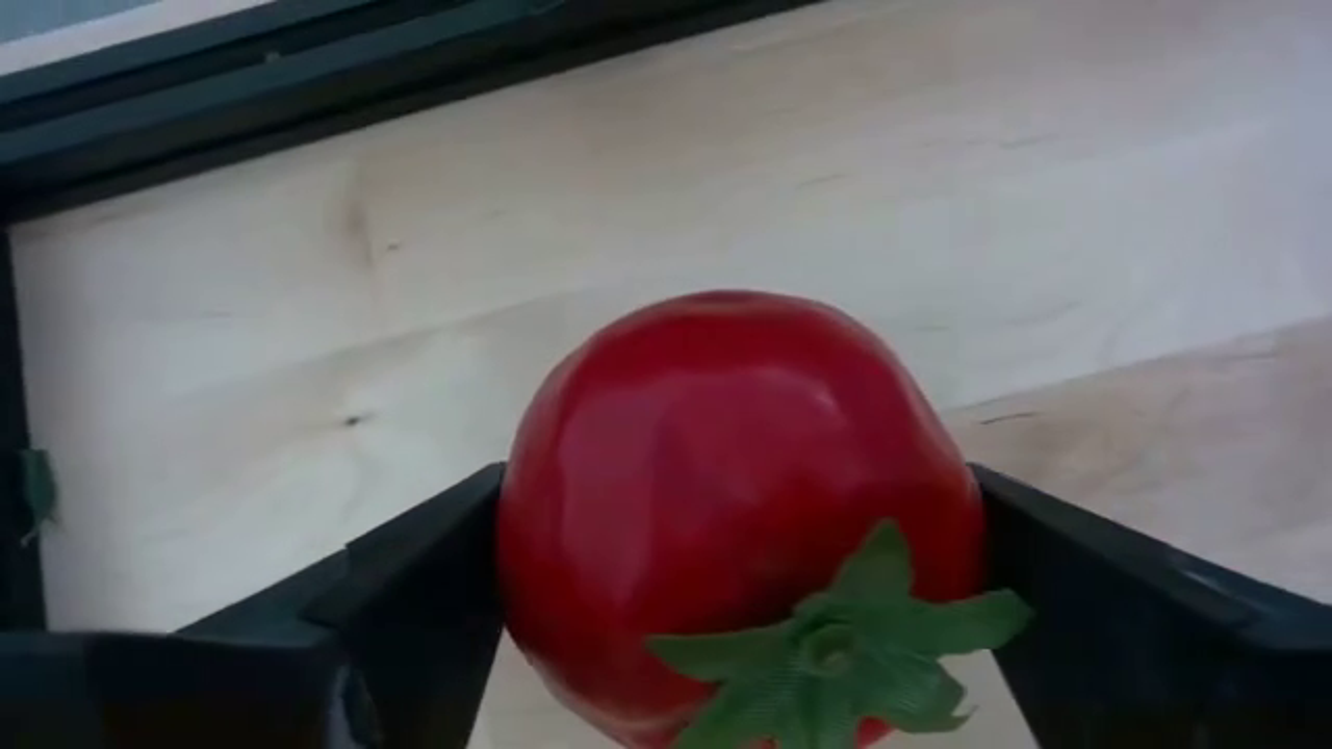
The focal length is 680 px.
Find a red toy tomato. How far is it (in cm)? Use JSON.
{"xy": [733, 437], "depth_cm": 7.3}
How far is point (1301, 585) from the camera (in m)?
0.128
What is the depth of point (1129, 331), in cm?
13.7
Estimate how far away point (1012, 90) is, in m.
0.145
